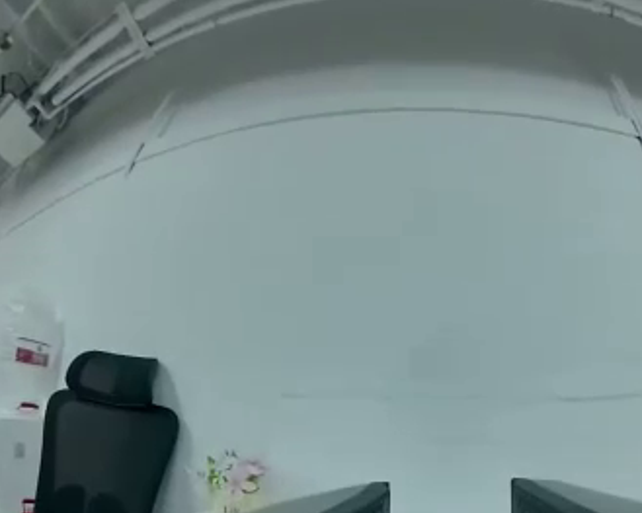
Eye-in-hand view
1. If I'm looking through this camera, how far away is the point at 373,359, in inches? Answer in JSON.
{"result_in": 27.8}
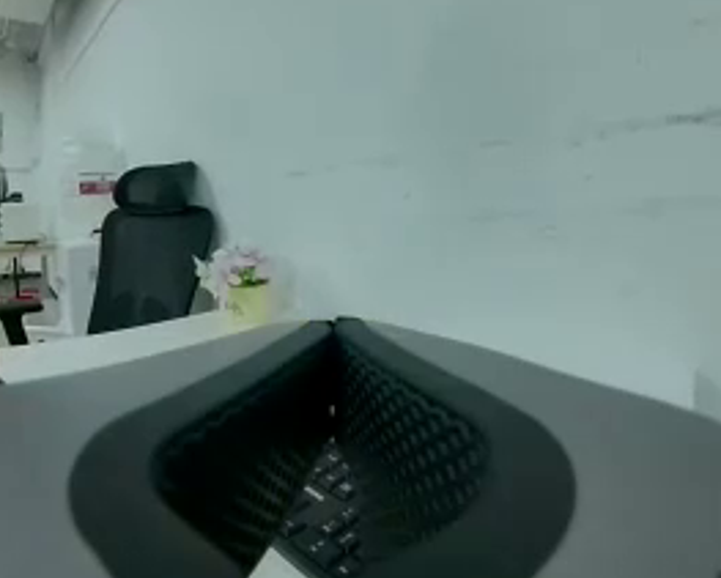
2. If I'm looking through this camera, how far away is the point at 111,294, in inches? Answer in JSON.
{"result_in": 48.7}
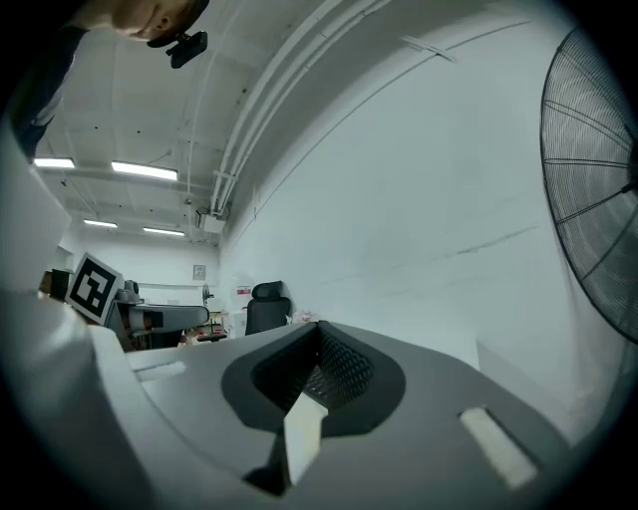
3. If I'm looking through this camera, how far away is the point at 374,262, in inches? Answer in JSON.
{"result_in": 26.1}
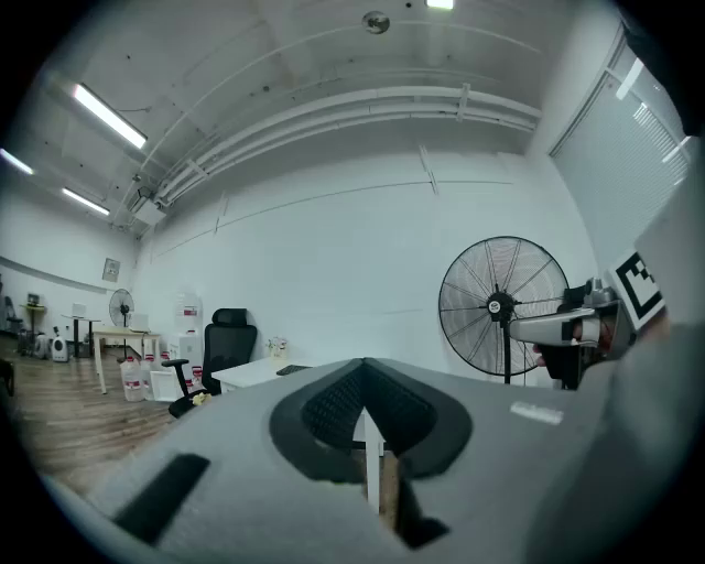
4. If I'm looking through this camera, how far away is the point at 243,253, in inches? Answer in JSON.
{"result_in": 56.8}
